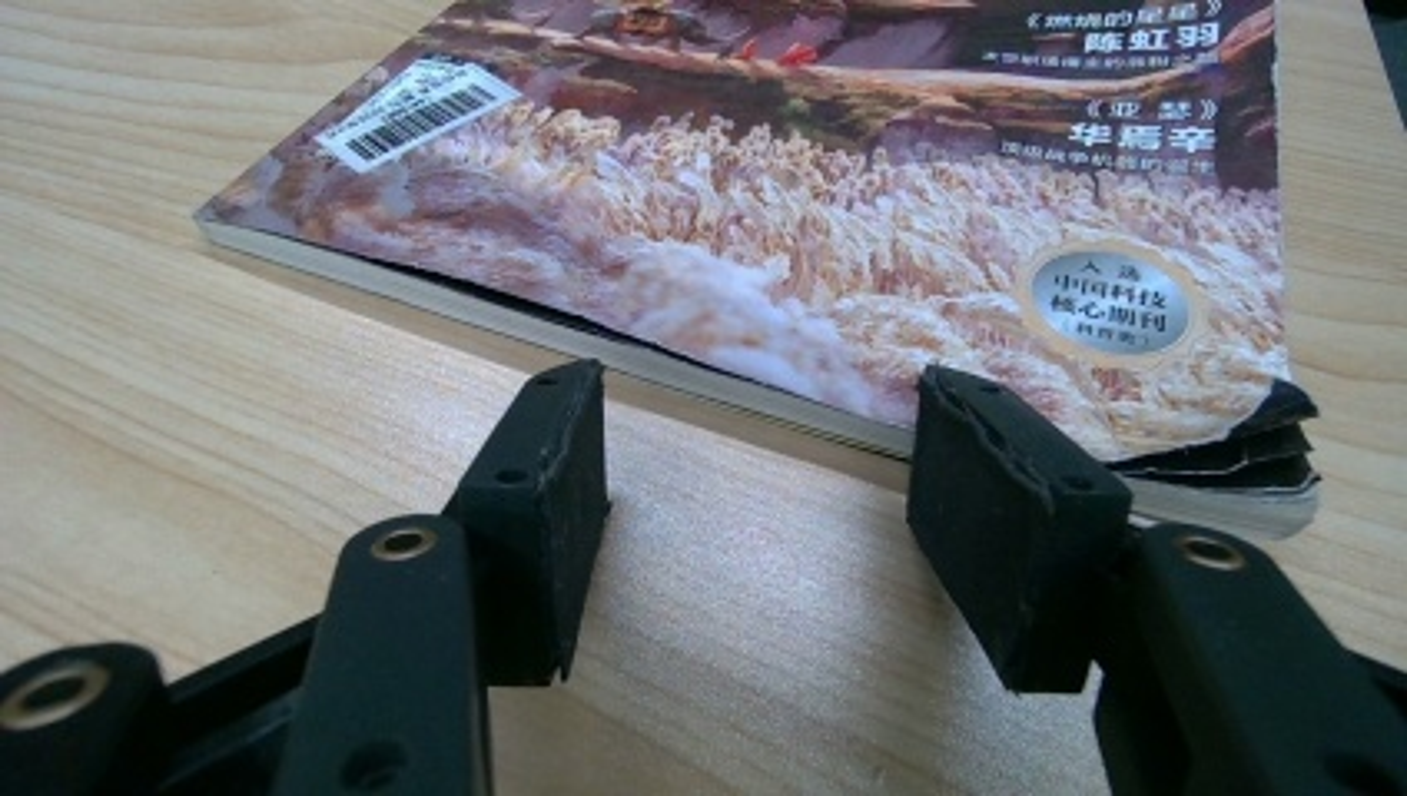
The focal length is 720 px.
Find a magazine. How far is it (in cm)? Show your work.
Position in the image: (774, 200)
Edges: (296, 266), (1279, 266)
Size in the image = 1279 − 296 = 983 px
True size ≈ 17.3 cm
Distance = focal length × true size ÷ size in the image = 720 × 17.3 ÷ 983 = 12.7 cm
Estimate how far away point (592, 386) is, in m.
0.091
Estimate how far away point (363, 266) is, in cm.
13.0
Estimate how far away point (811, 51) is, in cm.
17.0
